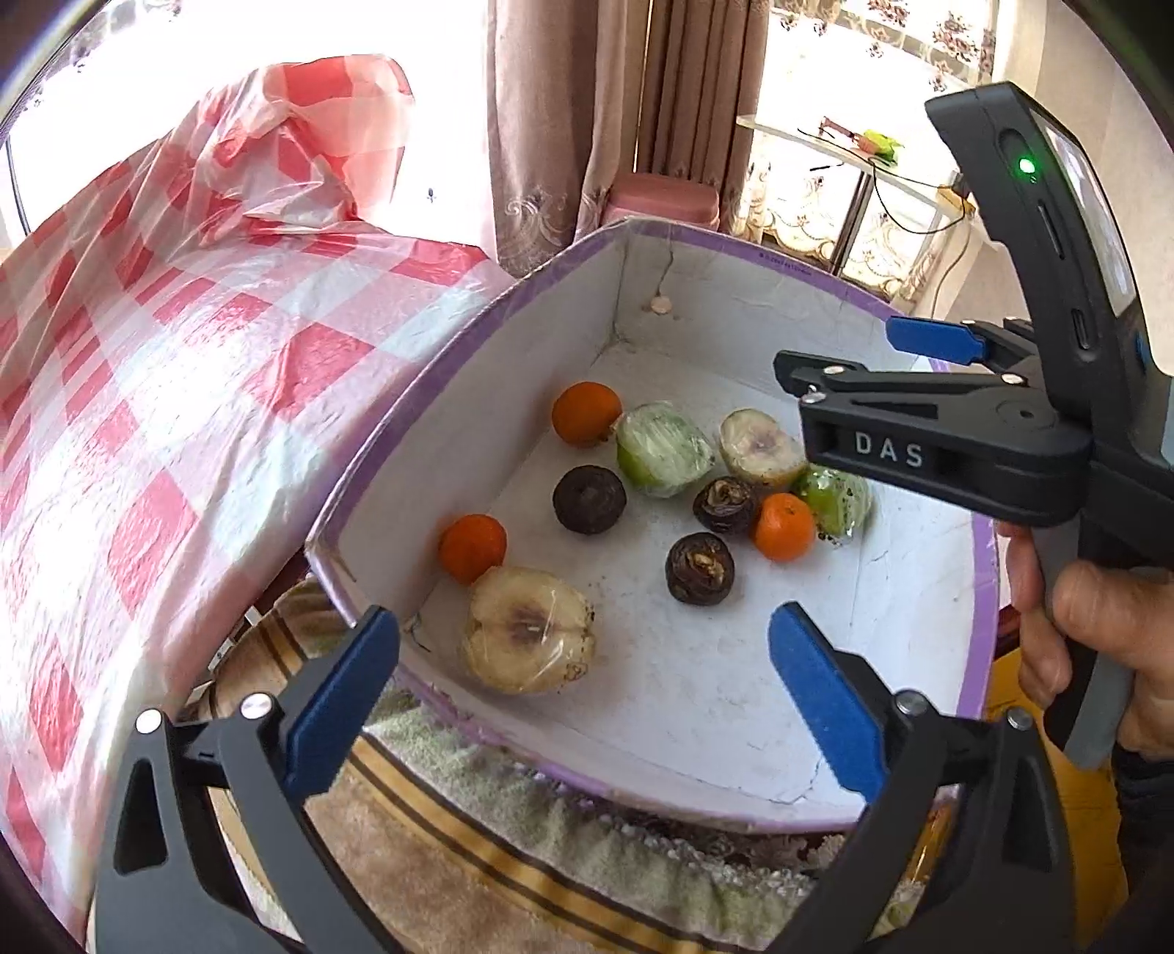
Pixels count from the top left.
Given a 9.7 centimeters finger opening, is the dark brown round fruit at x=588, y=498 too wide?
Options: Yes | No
No
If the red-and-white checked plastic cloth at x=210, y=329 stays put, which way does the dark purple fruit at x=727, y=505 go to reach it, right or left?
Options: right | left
left
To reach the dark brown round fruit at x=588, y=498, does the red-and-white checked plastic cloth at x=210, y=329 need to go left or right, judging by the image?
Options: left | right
right
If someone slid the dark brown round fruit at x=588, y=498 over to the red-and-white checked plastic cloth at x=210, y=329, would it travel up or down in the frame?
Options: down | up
up
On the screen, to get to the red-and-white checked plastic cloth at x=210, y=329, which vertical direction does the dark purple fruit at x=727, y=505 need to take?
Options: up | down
up
